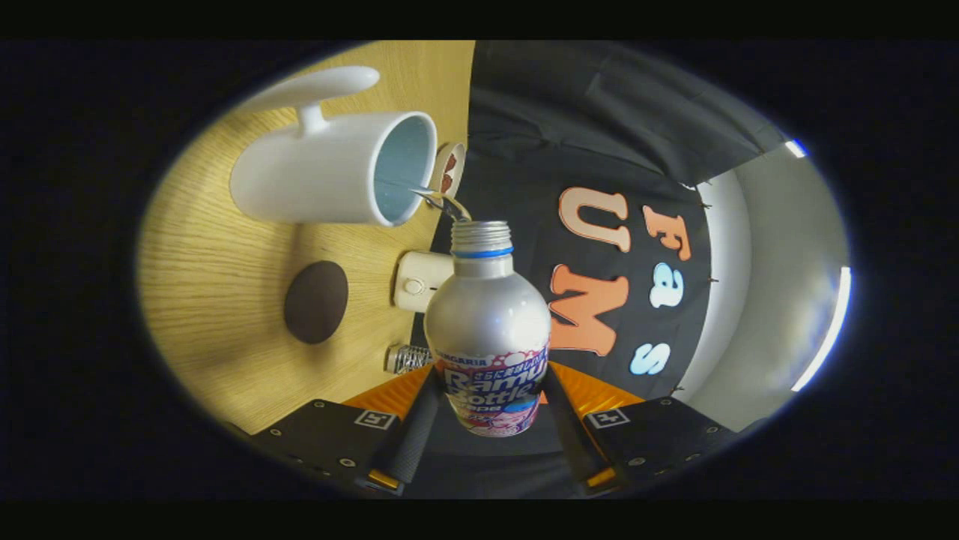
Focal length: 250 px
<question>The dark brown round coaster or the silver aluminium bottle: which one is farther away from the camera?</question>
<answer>It would be the dark brown round coaster.</answer>
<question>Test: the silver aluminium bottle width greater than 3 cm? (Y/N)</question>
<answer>Y</answer>
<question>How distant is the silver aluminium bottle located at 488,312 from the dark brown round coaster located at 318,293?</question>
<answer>That's roughly 20.0 cm.</answer>
